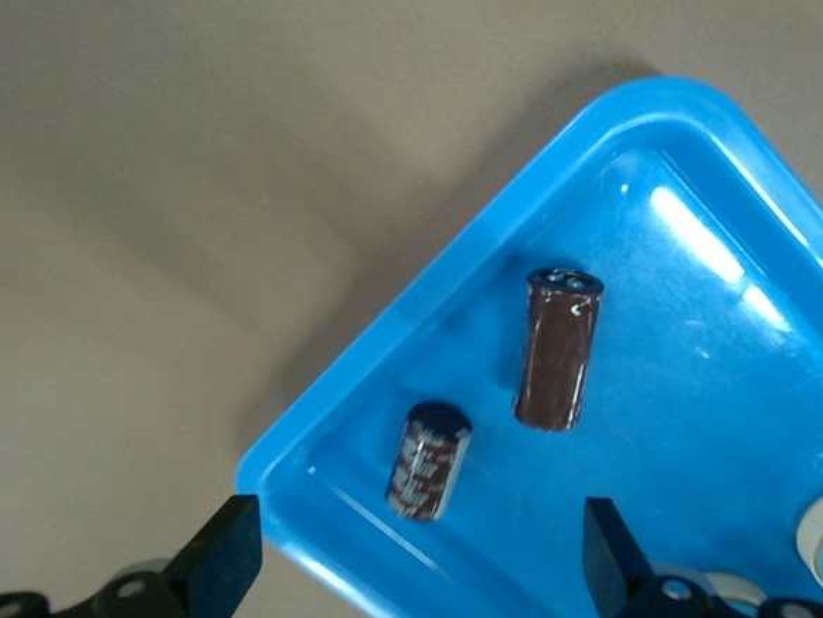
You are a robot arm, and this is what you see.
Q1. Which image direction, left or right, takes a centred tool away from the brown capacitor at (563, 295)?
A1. Left

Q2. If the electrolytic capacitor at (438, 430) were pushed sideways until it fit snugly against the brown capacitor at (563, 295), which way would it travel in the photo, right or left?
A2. Right

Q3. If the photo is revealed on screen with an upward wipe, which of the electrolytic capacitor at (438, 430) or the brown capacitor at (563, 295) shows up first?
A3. The electrolytic capacitor

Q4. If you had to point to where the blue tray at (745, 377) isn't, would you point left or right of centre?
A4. Left

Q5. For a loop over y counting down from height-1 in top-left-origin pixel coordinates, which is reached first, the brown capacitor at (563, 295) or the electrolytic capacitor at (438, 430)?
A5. The electrolytic capacitor

